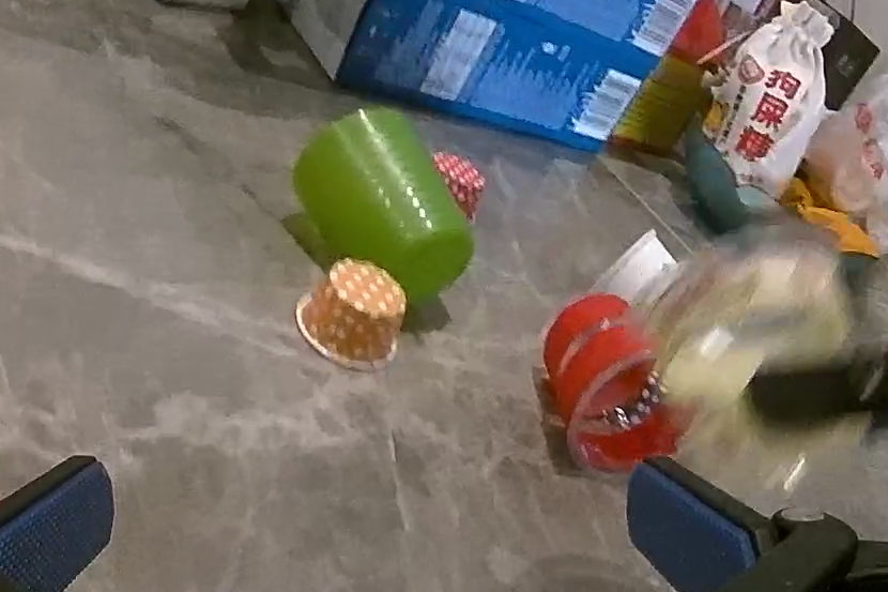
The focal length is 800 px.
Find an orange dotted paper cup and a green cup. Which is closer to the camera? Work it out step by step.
Orange dotted paper cup: at (353, 315), depth ≈ 34.4 cm
Green cup: at (382, 199), depth ≈ 38.0 cm
Compare the depths: 34.4 < 38.0
Closer to the camera: orange dotted paper cup
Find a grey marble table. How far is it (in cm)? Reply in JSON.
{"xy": [177, 379], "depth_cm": 30.3}
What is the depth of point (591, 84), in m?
0.703
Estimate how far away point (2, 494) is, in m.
0.229
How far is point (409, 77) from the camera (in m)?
0.627
